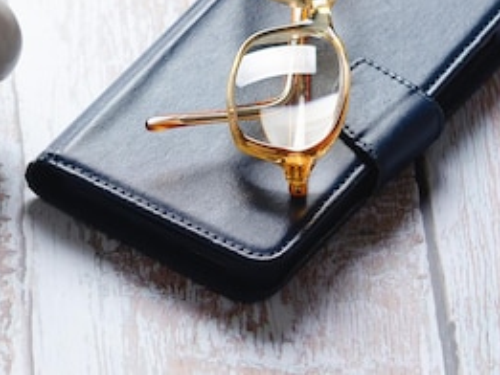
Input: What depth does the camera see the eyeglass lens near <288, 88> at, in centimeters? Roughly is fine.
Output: About 75 cm
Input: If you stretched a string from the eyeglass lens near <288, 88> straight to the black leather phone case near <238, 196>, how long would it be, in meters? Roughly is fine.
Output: About 0.03 m
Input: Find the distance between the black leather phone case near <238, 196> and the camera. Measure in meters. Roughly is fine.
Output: About 0.74 m
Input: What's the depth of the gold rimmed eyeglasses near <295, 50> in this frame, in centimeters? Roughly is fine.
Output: About 76 cm
